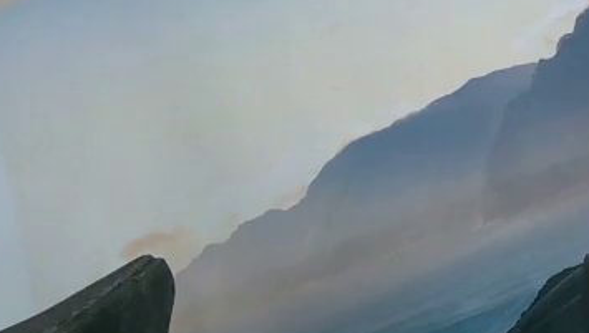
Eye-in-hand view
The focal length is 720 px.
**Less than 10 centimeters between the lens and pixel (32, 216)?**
No.

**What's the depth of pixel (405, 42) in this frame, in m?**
0.24 meters.

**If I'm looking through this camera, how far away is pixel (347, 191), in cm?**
21 centimeters.

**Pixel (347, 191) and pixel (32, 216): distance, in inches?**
4 inches.

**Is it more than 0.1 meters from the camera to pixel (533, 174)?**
Yes.

